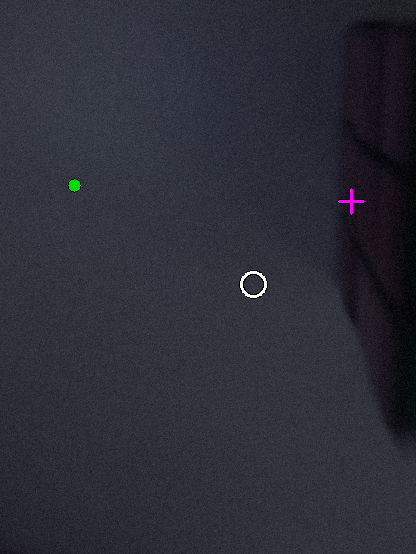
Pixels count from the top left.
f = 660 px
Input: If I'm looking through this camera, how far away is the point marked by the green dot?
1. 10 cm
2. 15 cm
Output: 2
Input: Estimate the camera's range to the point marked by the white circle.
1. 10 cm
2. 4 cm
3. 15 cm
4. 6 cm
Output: 3
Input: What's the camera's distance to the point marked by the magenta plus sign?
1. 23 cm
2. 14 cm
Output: 2
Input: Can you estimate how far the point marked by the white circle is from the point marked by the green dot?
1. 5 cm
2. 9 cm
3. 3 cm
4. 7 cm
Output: 1
